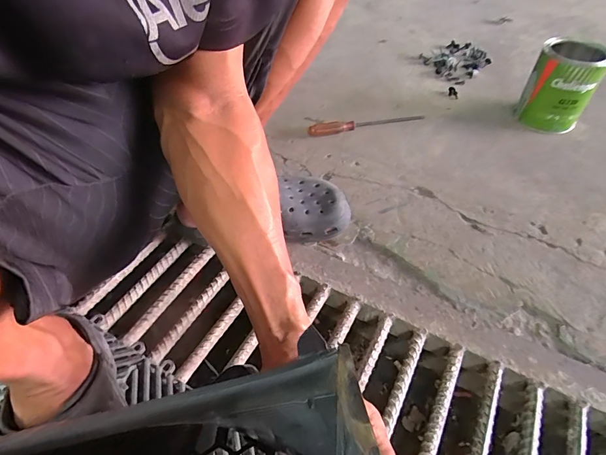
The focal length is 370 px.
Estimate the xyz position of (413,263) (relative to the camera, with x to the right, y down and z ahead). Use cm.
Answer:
(16.2, 5.2, 54.3)

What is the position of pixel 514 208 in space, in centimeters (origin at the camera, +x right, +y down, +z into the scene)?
(32.6, -2.9, 57.5)

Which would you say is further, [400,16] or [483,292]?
[400,16]

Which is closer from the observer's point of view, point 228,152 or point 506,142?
point 228,152

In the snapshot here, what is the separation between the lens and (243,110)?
32.2 centimetres

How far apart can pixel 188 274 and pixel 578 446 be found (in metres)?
0.511

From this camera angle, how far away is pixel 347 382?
0.133 meters

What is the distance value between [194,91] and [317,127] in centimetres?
42.1

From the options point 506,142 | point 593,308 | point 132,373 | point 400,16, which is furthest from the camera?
point 400,16

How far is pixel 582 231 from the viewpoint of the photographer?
0.555 metres

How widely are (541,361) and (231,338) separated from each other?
42.9 centimetres

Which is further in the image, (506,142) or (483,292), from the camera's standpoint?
(506,142)

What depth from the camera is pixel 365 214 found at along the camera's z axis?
1.943 ft

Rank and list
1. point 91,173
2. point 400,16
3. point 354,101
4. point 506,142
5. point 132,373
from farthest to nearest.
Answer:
point 400,16 > point 354,101 > point 506,142 > point 132,373 > point 91,173

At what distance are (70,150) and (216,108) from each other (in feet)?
0.375

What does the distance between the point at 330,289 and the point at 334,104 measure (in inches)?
16.99

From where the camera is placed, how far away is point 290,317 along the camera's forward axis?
0.311m

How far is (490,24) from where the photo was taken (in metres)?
1.189

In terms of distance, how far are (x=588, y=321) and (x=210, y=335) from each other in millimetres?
486

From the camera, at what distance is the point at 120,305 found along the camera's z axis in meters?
0.513

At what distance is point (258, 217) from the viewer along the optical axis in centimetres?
31.7

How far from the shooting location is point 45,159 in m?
0.238

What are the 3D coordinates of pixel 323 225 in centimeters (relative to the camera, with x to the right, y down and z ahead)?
(3.0, -0.2, 54.7)
